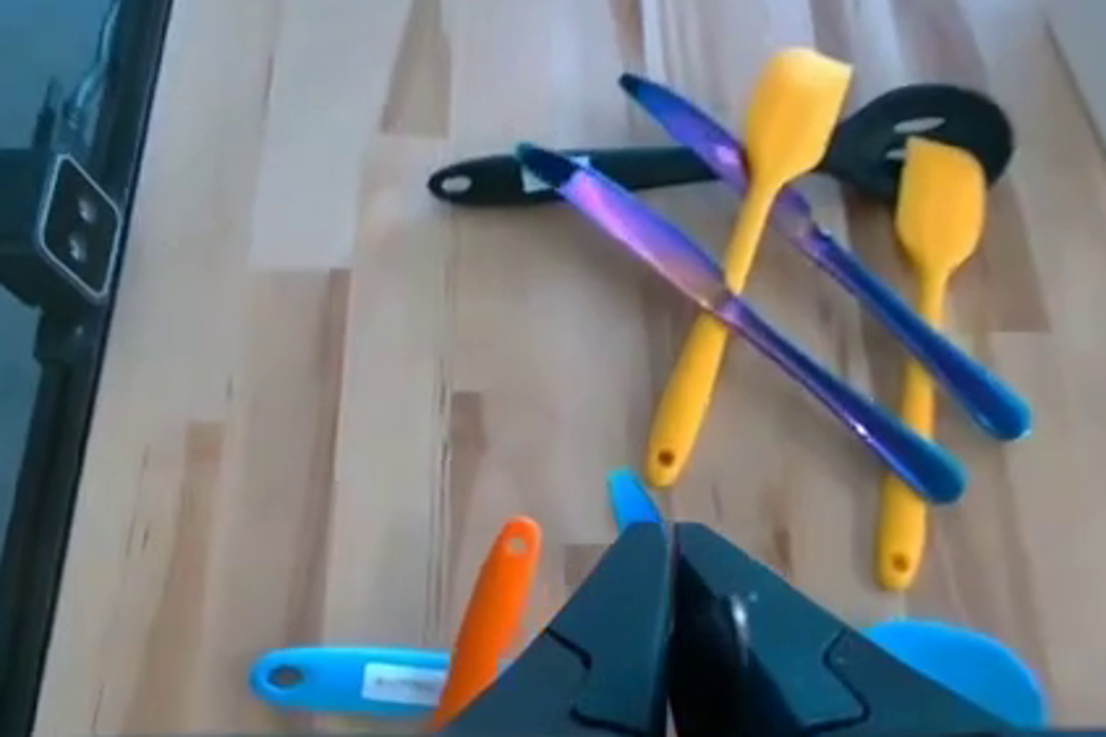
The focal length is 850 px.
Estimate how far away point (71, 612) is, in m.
0.30
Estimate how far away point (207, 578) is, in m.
0.31
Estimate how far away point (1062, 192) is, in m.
0.41
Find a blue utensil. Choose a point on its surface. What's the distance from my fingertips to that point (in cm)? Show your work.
Where the fingertips would meet: pixel (679, 553), depth ≈ 10.9 cm
Blue utensil: pixel (607, 202), depth ≈ 35.4 cm
Forward = object depth − fingertip depth = 35.4 − 10.9 = 24.5 cm
Right of the fingertips ≈ -0.6 cm
Down from the fingertips ≈ -10.4 cm
Total distance = √(forward² + right² + down²) = √(24.5² + (-0.6)² + (-10.4)²) = 26.6 cm
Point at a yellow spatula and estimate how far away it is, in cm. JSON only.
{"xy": [798, 98], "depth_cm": 37.3}
